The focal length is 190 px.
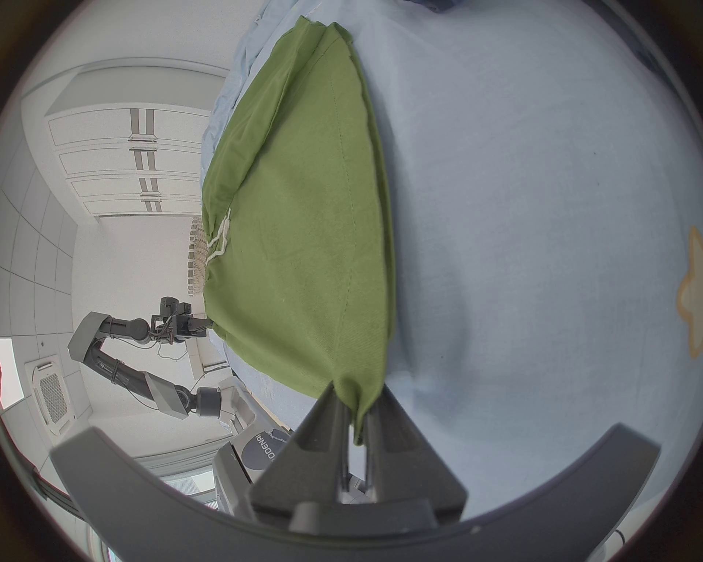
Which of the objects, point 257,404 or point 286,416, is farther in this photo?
point 257,404

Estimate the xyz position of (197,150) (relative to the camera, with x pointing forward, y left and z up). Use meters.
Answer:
(1.054, 1.219, 1.042)

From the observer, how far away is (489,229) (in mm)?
49

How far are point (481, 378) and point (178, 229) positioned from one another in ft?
9.94

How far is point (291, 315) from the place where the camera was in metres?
0.13

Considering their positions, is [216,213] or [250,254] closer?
[250,254]

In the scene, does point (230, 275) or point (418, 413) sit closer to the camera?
point (418, 413)

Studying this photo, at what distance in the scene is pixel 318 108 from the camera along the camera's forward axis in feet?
0.34

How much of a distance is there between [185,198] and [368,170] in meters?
2.48

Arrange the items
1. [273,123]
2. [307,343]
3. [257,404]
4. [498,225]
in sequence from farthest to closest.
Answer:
[257,404] > [273,123] > [307,343] > [498,225]

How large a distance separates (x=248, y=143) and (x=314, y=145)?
110mm

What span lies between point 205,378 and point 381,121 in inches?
149.64

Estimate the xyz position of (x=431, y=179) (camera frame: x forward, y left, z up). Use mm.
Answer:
(61, -29, 37)

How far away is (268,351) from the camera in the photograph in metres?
0.16

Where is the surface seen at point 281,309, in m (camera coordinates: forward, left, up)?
(0.150, 0.057, -0.023)

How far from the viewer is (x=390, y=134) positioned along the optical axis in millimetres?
70

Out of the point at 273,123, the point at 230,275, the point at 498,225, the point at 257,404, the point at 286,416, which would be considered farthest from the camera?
the point at 257,404

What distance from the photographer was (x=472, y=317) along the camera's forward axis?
0.181 ft

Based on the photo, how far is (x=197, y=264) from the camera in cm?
46.4

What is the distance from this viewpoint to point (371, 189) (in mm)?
80

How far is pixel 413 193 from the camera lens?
0.219ft

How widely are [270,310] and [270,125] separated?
176 millimetres

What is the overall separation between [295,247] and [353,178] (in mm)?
63
